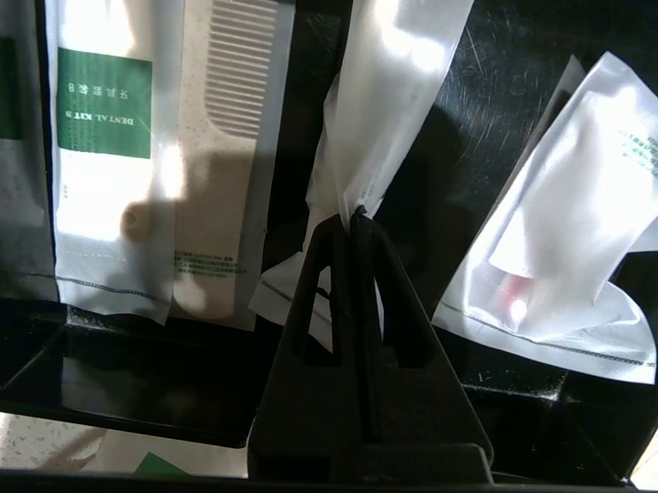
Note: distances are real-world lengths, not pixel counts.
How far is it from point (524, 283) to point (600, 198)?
0.034 metres

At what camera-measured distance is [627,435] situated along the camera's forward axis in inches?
5.59

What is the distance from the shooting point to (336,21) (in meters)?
0.130

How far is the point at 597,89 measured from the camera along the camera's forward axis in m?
0.126

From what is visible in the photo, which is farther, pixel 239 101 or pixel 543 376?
pixel 543 376

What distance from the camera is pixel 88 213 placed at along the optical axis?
0.457 feet

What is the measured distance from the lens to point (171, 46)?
124mm

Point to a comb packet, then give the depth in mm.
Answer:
[228, 137], 134 mm

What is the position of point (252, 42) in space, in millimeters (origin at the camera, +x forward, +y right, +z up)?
(127, -22, 58)

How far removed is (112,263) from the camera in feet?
0.480

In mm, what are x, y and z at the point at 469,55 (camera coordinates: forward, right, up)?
(138, 43, 58)

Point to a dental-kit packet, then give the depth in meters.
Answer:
(105,172), 0.134 meters

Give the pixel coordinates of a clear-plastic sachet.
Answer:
[386,82]

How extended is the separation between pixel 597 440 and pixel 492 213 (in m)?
0.085

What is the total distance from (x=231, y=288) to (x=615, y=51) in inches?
5.54

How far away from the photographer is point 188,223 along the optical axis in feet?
0.467

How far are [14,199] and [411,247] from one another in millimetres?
125

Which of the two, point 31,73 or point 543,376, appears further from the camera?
point 543,376

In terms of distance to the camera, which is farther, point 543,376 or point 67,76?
point 543,376

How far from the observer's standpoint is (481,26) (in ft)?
0.443
